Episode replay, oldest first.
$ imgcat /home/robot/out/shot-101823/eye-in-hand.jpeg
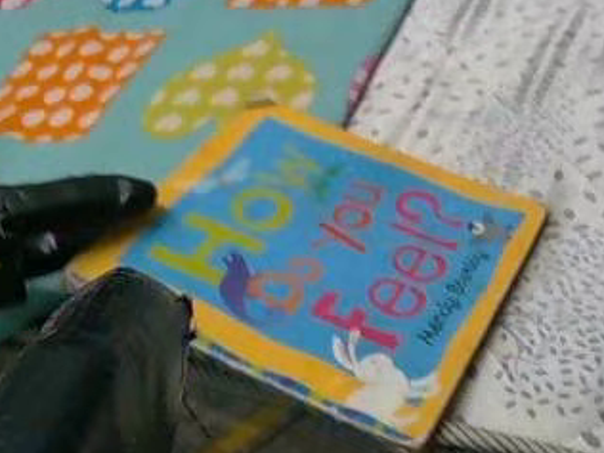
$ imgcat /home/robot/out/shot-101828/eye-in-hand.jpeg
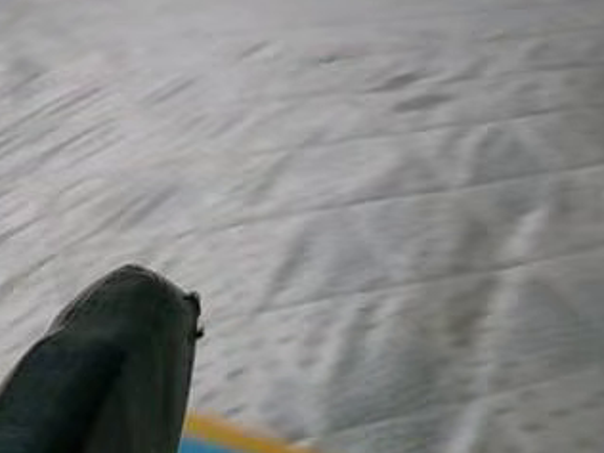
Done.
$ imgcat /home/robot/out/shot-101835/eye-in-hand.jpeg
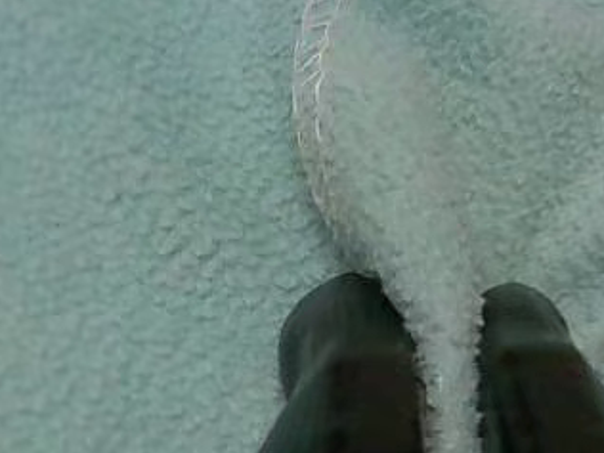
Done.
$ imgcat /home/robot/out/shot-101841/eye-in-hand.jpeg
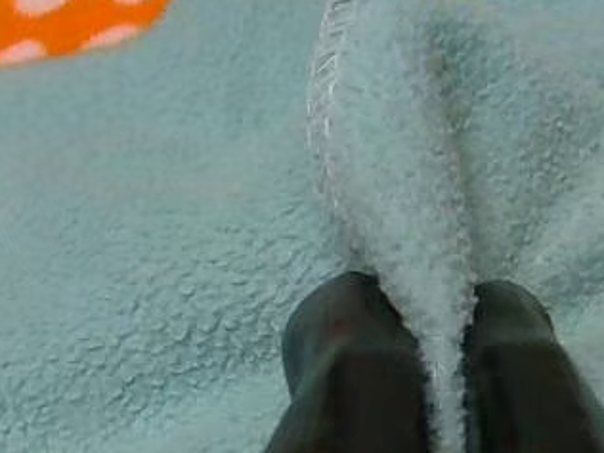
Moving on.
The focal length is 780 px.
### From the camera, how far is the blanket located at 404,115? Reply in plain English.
Somewhere near 9.9 centimeters.

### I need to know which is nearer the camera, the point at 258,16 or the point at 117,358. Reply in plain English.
I'd say the point at 117,358.

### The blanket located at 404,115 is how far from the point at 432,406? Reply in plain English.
roughly 4.0 centimeters

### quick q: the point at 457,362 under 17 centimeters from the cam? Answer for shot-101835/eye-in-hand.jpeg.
yes

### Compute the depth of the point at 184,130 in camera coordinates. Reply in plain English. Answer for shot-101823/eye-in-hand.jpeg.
Close to 54.1 centimeters.

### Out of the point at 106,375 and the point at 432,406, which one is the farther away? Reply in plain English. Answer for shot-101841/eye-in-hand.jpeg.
The point at 106,375 is further.

